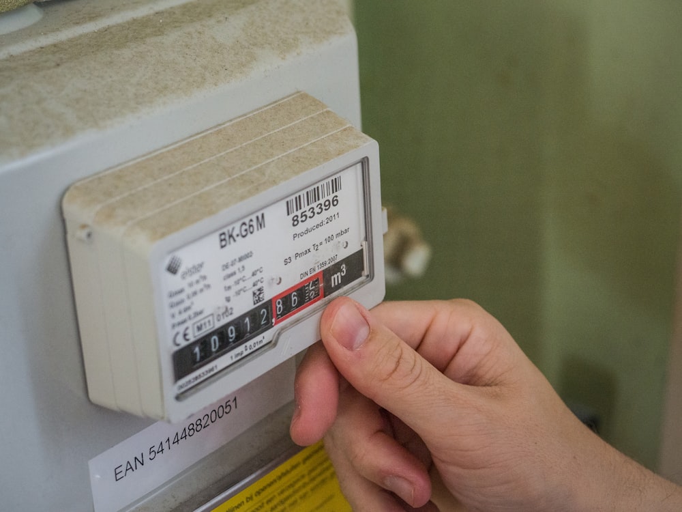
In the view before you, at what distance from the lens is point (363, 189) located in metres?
0.43

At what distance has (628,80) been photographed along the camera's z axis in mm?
614

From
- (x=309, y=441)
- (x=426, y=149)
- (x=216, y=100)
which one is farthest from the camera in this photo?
(x=426, y=149)

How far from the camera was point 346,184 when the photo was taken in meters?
0.42

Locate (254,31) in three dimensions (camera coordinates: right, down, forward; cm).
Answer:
(-5, -13, 46)

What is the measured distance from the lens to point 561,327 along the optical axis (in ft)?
2.47

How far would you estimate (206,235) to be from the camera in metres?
0.35

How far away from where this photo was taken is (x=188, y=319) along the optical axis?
0.36 meters

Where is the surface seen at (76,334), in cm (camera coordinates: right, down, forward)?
(-13, 4, 39)

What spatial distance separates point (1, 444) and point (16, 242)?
0.10 metres

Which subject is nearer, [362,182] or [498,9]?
[362,182]

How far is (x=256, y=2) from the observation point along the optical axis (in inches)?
18.8

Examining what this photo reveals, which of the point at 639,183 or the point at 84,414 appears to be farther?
the point at 639,183

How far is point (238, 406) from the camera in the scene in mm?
490

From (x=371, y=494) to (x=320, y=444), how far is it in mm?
52

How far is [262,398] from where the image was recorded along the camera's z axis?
0.51 metres

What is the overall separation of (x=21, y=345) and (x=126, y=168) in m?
0.10

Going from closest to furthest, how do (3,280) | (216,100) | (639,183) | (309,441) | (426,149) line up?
(3,280)
(216,100)
(309,441)
(639,183)
(426,149)

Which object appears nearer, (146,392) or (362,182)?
(146,392)

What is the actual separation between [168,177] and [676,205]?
0.44m

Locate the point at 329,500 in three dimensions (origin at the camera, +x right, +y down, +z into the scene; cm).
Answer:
(-1, 18, 58)

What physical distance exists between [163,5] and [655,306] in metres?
0.48

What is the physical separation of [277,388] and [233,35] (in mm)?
228
